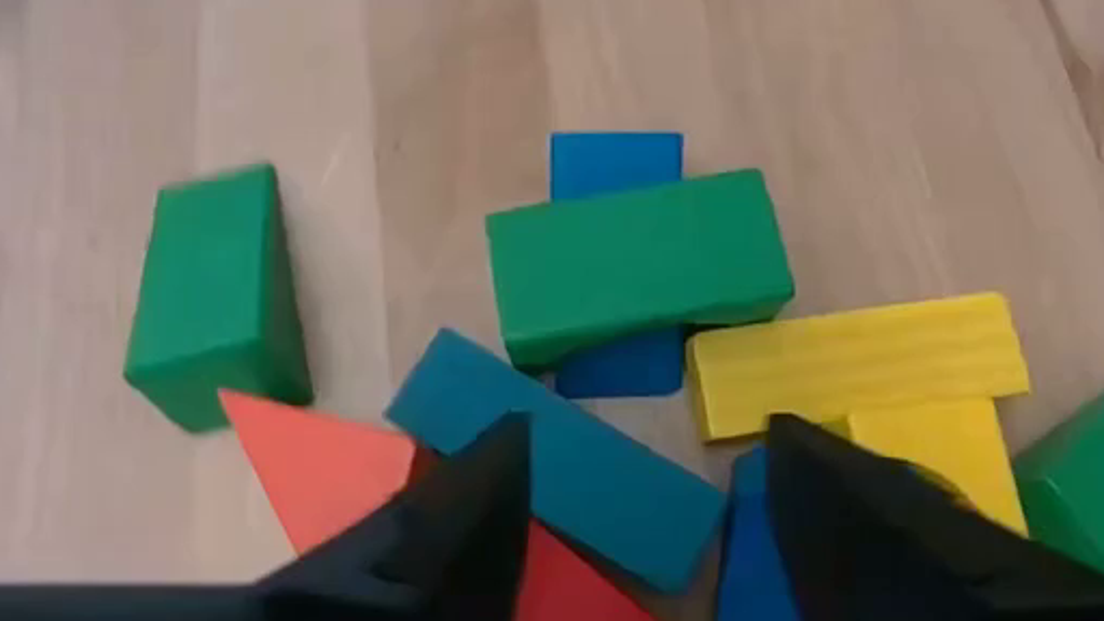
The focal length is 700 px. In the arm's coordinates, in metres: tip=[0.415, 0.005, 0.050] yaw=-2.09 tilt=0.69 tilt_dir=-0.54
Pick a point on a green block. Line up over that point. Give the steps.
Green block: at (639, 264)
Where the gripper would land: (633, 487)
Error right in the image: about 0.000 m
Error up in the image: about 0.043 m
Image right, in the arm's axes = (cos(yaw), sin(yaw)) = (cos(-2.09), sin(-2.09)) = (-0.496, -0.868)
Image up, in the arm's axes = (-sin(yaw), cos(yaw)) = (0.868, -0.496)
Move = error right * image right + error up * image up = 0.000 * (-0.496, -0.868) + 0.043 * (0.868, -0.496) = (0.037, -0.021) m
New position = tip + move = (0.415, 0.005) + (0.037, -0.021) = (0.452, -0.016) m
Length of the move = sqrt(0.037^2 + (-0.021)^2) = 0.043 m
Lined up already (within 0.02 m)? 0.043 >= 0.02, so no
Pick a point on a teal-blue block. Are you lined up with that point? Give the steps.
Teal-blue block: at (561, 464)
Where the gripper would land: (633, 487)
Error right in the image: about -0.016 m
Error up in the image: about 0.005 m
Image right, in the arm's axes = (cos(yaw), sin(yaw)) = (cos(-2.09), sin(-2.09)) = (-0.496, -0.868)
Image up, in the arm's axes = (-sin(yaw), cos(yaw)) = (0.868, -0.496)
Move = error right * image right + error up * image up = -0.016 * (-0.496, -0.868) + 0.005 * (0.868, -0.496) = (0.012, 0.011) m
New position = tip + move = (0.415, 0.005) + (0.012, 0.011) = (0.427, 0.016) m
Length of the move = sqrt(0.012^2 + 0.011^2) = 0.016 m
Lined up (within 0.02 m)? 0.016 < 0.02, so yes
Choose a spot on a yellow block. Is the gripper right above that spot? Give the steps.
Yellow block: at (861, 361)
Where the gripper would land: (633, 487)
Error right in the image: about 0.049 m
Error up in the image: about 0.027 m
Image right, in the arm's axes = (cos(yaw), sin(yaw)) = (cos(-2.09), sin(-2.09)) = (-0.496, -0.868)
Image up, in the arm's axes = (-sin(yaw), cos(yaw)) = (0.868, -0.496)
Move = error right * image right + error up * image up = 0.049 * (-0.496, -0.868) + 0.027 * (0.868, -0.496) = (-0.001, -0.056) m
New position = tip + move = (0.415, 0.005) + (-0.001, -0.056) = (0.414, -0.051) m
Length of the move = sqrt((-0.001)^2 + (-0.056)^2) = 0.056 m
Lined up (within 0.02 m)? 0.056 >= 0.02, so no
